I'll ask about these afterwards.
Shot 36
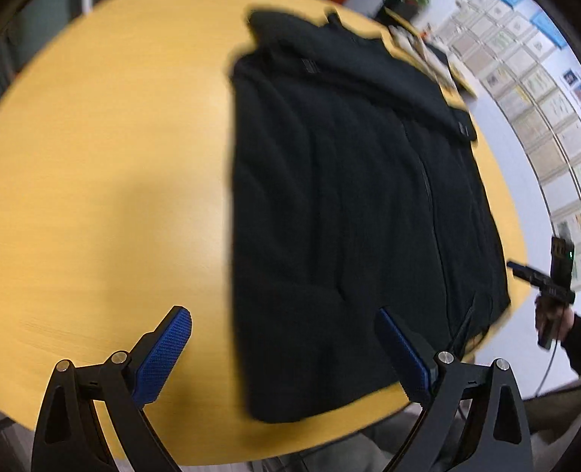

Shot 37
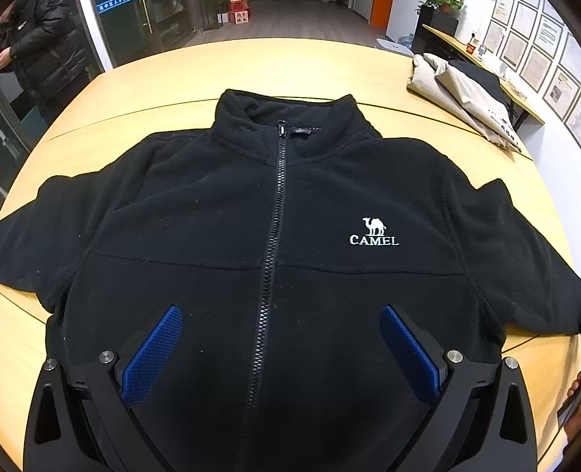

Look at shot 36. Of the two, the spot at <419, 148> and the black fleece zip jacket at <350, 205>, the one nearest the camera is the black fleece zip jacket at <350, 205>.
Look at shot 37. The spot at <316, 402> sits 17 centimetres from the camera.
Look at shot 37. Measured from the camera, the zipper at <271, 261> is 22 centimetres away.
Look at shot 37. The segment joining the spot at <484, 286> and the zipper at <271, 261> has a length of 26 centimetres.
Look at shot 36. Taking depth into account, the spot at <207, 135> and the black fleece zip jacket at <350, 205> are 15 centimetres apart.
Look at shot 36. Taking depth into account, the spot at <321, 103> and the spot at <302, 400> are 31 centimetres apart.
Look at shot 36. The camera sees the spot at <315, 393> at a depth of 16 centimetres.
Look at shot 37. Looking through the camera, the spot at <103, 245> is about 22 centimetres away.
